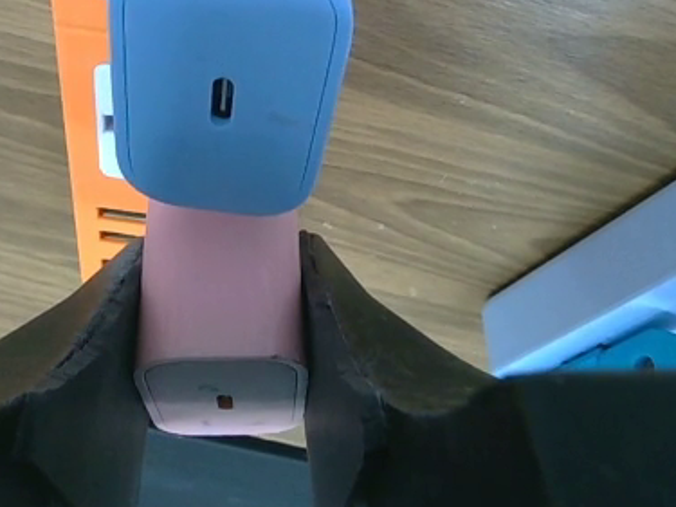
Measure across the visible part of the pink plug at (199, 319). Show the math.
True span ≈ 2.6 cm
Endpoints: (141, 315), (301, 326)
Span in pixels = √((301 − 141)² + (326 − 315)²) = 160 px
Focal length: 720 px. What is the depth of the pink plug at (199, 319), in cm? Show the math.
Distance = focal length × true span / span in pixels = 720 × 2.6 / 160 = 11.7 cm
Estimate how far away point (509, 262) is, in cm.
22.5
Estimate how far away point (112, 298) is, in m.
0.107
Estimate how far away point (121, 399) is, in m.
0.107
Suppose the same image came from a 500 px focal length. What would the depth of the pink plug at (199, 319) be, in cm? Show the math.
Distance = focal length × true span / span in pixels = 500 × 2.6 / 160 = 8.1 cm
